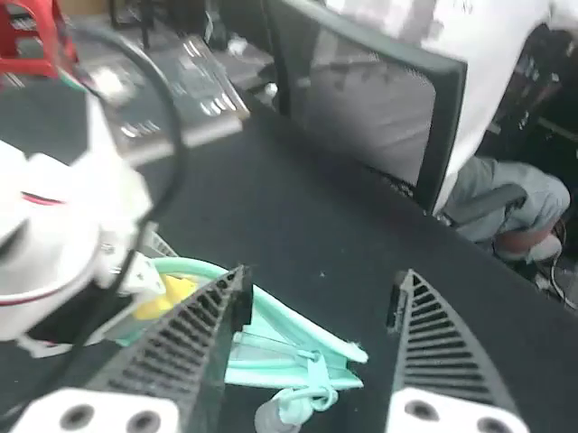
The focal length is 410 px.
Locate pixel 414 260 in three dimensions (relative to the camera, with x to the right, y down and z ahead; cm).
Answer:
(15.2, 5.7, 47.9)

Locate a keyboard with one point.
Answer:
(195, 85)

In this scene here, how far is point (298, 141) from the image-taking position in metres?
0.608

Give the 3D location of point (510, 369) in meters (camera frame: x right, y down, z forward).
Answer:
(0.220, 0.153, 0.399)

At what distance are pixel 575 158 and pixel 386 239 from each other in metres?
1.382

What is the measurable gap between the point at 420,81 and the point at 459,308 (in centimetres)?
28.6

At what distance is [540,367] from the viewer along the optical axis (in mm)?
404

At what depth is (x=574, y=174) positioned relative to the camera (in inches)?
59.33

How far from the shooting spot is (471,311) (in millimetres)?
440

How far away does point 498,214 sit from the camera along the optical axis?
92.5 cm

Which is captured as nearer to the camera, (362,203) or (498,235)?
(362,203)

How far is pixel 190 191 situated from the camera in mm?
500

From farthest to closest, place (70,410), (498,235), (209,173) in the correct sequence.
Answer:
(498,235) > (209,173) > (70,410)

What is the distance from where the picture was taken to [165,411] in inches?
2.89

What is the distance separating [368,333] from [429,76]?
0.317 m

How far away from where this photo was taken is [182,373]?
0.086m

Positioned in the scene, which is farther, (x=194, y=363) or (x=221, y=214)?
(x=221, y=214)

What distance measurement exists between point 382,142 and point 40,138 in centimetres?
50.2

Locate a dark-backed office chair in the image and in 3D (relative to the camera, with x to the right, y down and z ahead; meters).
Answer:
(380,105), at (0.148, -0.164, 0.632)
